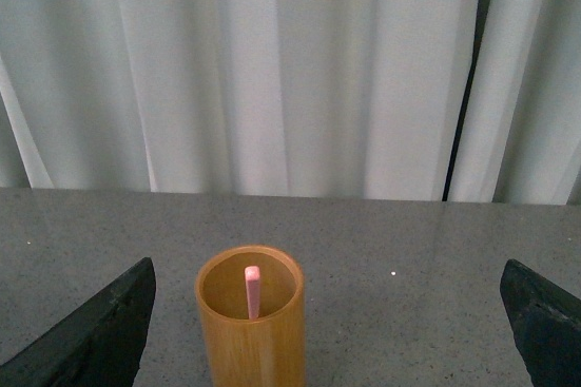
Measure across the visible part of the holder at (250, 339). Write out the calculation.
Actual size: about 7.2 cm
Edge pixels: (203, 335), (303, 333)
Apparent size = sqrt((303 - 203)^2 + (335 - 333)^2) = 100 px
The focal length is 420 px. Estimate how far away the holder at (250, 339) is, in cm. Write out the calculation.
Depth = focal length * actual size / apparent size = 420 * 7.2 / 100 = 30.2 cm
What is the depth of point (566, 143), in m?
0.571
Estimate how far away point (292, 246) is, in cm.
54.0
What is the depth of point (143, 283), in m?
0.093
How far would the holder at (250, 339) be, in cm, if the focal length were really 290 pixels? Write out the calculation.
Depth = focal length * actual size / apparent size = 290 * 7.2 / 100 = 20.9 cm
